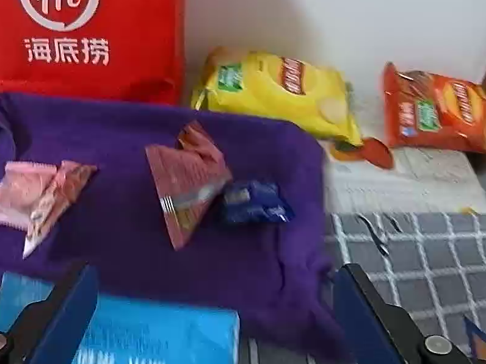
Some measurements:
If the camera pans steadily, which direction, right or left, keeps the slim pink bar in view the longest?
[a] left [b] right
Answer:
[a] left
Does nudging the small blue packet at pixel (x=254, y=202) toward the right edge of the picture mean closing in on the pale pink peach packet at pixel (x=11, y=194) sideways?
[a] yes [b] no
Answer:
[b] no
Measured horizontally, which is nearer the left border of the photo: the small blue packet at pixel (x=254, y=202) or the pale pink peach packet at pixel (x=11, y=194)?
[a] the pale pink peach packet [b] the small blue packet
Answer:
[a] the pale pink peach packet
